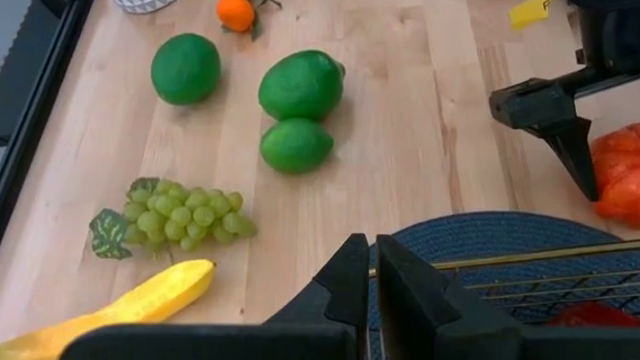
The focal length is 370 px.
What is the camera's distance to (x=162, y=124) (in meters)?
0.44

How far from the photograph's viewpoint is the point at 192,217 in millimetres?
322

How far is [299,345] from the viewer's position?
0.113 feet

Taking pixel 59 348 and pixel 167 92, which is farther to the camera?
pixel 167 92

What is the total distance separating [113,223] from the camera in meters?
0.34

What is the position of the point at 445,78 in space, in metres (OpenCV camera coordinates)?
(0.131, -0.106, 0.375)

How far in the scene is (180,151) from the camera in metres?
0.42

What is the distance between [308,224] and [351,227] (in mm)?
41

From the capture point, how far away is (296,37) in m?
0.45

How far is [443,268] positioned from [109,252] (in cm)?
31.2

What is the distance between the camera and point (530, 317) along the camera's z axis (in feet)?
0.87

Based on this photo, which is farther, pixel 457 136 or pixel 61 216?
pixel 61 216

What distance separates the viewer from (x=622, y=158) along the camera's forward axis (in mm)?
248

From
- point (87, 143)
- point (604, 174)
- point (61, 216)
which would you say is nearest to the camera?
point (604, 174)

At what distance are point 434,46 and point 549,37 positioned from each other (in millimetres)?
115

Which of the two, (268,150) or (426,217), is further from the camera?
(268,150)

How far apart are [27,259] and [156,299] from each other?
0.684 feet

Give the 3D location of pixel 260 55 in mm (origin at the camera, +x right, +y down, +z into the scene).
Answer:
(-72, -152, 453)

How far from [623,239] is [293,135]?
28.7 cm

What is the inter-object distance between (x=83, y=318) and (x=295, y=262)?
191 millimetres

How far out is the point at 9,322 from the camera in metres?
0.38

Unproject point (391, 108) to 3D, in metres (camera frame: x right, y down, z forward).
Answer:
(0.075, -0.074, 0.376)

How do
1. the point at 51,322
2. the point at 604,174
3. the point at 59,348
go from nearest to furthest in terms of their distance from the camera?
the point at 604,174, the point at 59,348, the point at 51,322
